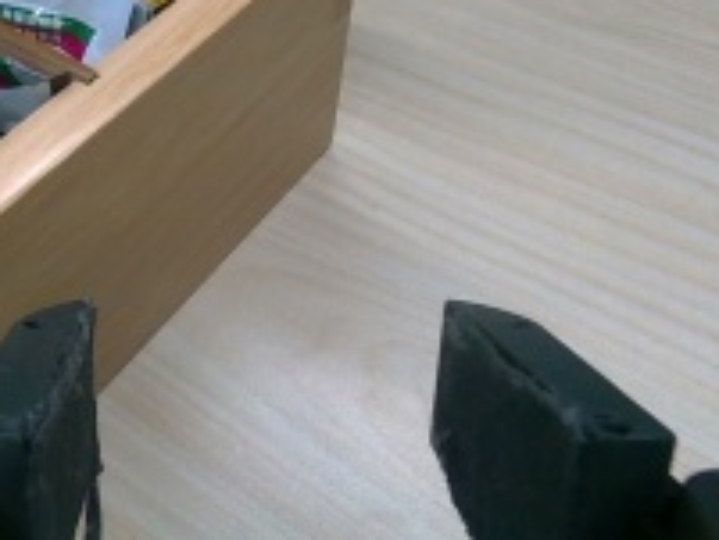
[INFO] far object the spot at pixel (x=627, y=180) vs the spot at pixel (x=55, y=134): spot at pixel (x=627, y=180)
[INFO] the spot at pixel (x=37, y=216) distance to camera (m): 0.125
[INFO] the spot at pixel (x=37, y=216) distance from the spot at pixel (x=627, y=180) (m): 0.177
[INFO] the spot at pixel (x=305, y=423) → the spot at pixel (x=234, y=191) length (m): 0.059
